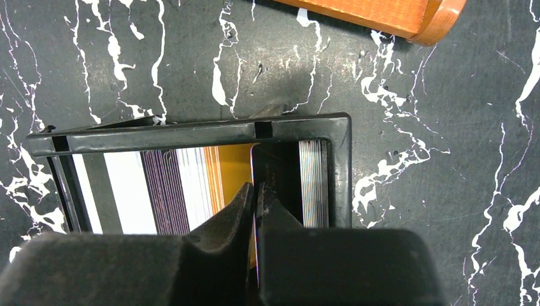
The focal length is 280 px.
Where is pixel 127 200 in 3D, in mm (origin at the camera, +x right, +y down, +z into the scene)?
(-88, 27, 170)

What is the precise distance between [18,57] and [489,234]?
35.5 centimetres

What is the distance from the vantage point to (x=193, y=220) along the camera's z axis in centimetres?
18.0

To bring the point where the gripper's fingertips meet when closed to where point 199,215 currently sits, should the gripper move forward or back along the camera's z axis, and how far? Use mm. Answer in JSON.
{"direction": "forward", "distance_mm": 29}

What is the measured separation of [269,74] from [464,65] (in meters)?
0.123

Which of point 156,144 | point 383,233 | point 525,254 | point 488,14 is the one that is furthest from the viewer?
point 525,254

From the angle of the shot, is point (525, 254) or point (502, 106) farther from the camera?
point (525, 254)

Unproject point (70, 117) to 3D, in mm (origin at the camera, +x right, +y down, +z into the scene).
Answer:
(-145, -28, 198)

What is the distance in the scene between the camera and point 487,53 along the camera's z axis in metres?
0.169

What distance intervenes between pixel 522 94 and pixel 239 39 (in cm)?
18.3

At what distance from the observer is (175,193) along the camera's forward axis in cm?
17.0

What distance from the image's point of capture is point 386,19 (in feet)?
0.476

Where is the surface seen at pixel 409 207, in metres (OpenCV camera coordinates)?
(0.100, 0.037, 0.196)

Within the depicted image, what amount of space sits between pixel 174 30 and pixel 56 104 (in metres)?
0.103

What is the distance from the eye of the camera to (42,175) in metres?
0.211

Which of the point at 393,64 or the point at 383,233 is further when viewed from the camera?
the point at 393,64

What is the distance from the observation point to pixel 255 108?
187 millimetres

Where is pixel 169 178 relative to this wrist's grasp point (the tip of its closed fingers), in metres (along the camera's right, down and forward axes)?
(-0.053, -0.004, 0.017)

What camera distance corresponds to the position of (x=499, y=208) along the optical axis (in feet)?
0.629

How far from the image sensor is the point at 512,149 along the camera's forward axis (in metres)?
0.181

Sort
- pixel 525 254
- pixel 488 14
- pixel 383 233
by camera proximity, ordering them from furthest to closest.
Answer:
pixel 525 254, pixel 488 14, pixel 383 233

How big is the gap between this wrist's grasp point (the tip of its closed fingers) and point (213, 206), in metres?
0.041

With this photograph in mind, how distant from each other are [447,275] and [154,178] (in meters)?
0.222

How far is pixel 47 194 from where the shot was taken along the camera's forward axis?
21.5 cm

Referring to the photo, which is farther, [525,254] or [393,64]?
[525,254]

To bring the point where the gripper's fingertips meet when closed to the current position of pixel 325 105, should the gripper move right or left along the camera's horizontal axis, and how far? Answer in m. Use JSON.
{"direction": "right", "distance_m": 0.044}
